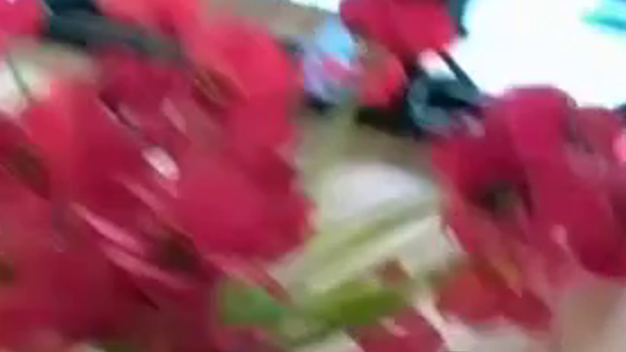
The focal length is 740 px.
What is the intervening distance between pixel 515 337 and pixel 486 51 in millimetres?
325

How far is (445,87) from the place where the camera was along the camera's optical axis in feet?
2.153

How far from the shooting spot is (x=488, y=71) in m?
0.702

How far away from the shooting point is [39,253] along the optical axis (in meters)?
0.147

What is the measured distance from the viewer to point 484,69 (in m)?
0.705

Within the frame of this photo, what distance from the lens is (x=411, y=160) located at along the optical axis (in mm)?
625

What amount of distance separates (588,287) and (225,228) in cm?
45.2

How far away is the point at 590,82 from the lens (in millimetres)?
702

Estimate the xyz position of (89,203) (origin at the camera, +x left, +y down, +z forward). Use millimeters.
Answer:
(45, 6, 146)

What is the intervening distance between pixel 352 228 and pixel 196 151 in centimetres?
41.3

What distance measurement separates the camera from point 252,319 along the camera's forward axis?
145 millimetres

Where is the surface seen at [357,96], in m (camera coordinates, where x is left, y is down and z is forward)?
(-0.035, -0.064, 0.625)

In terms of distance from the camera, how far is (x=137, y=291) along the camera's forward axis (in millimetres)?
145

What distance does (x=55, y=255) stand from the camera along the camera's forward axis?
14.7 centimetres

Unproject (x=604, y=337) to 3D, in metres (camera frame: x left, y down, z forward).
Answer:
(-0.199, 0.111, 0.504)
